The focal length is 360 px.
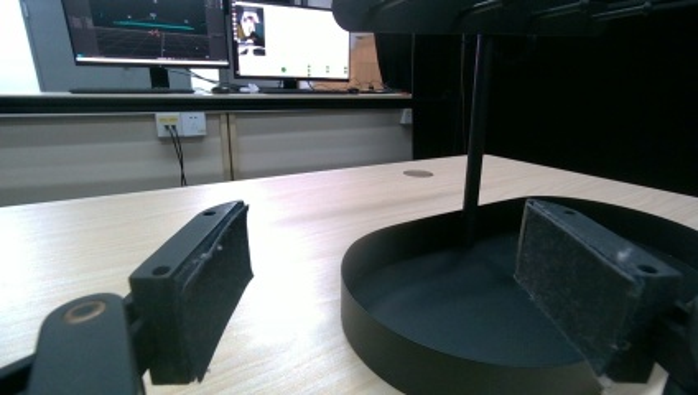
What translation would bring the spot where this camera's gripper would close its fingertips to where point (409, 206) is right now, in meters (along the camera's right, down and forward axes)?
(0.062, 0.003, 0.313)

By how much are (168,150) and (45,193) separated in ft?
1.321

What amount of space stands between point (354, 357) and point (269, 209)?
0.250m

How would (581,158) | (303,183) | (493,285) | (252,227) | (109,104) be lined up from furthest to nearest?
(109,104) > (581,158) > (303,183) > (252,227) > (493,285)

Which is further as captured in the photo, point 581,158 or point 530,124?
point 530,124

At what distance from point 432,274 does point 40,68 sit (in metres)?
2.415

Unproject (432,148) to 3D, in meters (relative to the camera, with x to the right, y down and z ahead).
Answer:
(0.371, -0.219, 1.601)

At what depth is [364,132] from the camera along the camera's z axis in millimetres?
1641

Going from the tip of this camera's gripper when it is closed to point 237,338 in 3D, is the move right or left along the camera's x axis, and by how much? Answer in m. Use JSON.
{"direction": "left", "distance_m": 0.072}

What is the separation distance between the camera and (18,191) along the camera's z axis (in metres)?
1.142

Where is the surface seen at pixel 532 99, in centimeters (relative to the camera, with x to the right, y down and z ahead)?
(58.4, -31.3, 113.3)

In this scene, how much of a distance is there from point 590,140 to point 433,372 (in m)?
1.085

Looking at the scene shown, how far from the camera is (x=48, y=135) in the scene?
113.1cm

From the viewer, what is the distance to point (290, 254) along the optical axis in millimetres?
300

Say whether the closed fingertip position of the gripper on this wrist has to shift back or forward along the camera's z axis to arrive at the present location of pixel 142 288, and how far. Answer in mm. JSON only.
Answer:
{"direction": "back", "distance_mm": 47}

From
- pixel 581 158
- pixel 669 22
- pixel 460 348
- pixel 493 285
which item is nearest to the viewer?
pixel 460 348

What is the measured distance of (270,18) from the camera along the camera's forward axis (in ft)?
5.358

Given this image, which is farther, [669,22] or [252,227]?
[669,22]

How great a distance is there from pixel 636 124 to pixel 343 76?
130.3cm

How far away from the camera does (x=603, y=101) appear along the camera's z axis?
0.957 metres

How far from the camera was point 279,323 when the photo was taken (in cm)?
21.4

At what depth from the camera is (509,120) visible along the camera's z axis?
121.8 centimetres

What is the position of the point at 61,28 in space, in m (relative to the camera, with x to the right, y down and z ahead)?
(-1.488, -0.875, 1.835)

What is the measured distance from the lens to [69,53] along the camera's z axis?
188.1cm

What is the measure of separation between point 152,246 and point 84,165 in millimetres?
1155

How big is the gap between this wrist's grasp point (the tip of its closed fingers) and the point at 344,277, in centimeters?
10.4

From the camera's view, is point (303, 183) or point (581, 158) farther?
point (581, 158)
